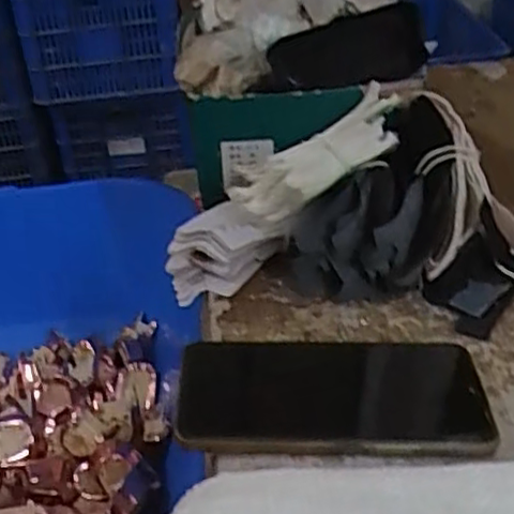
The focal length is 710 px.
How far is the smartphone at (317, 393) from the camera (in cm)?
38.7
